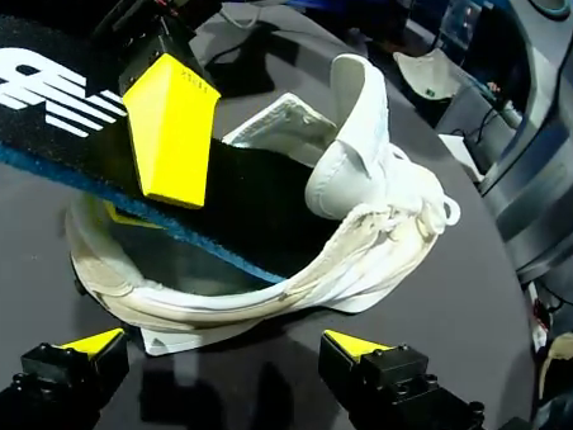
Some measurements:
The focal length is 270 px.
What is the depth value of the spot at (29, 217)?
Somewhere near 6.8 inches.
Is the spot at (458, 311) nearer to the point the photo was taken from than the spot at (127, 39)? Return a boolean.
false
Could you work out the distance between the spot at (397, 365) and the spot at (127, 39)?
Around 6.5 inches, point to point.
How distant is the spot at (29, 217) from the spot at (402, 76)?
Around 83.7 inches.
